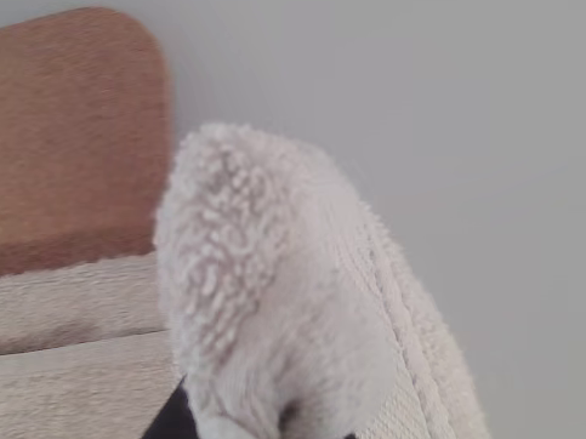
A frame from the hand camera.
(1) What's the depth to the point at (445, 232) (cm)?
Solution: 23.0
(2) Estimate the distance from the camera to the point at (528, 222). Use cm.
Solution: 22.5
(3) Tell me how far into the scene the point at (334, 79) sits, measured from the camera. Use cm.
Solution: 24.1
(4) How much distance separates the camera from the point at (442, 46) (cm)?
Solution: 24.1
